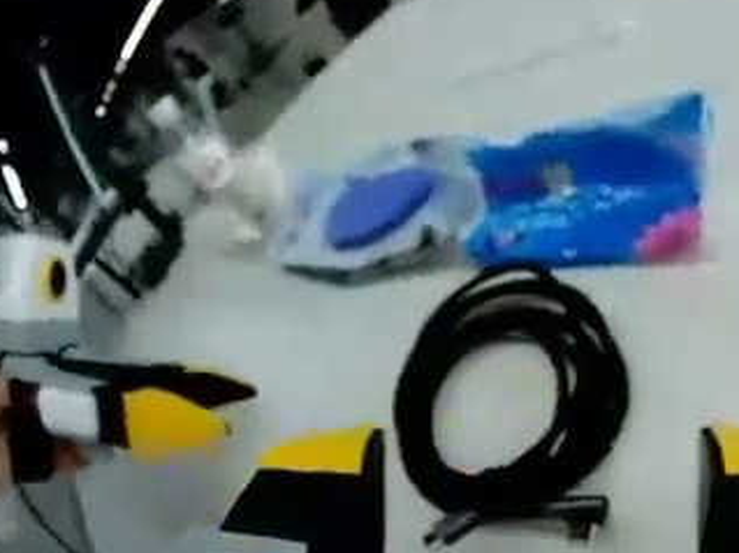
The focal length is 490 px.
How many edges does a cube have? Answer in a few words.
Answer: Twelve edges
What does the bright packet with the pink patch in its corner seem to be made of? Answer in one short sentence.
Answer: It seems to be made of thin, shiny plastic.
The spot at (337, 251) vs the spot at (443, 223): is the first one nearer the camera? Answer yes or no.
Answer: No.
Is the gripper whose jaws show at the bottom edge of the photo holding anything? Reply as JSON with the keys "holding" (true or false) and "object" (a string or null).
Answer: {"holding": false, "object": null}
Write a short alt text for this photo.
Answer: Gripper above a coiled black cable on a pale table
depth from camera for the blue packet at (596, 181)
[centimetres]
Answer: 21.5 centimeters.
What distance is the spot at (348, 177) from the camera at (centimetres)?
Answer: 42.9 centimeters.
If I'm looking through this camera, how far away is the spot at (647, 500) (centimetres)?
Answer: 12.6 centimeters.
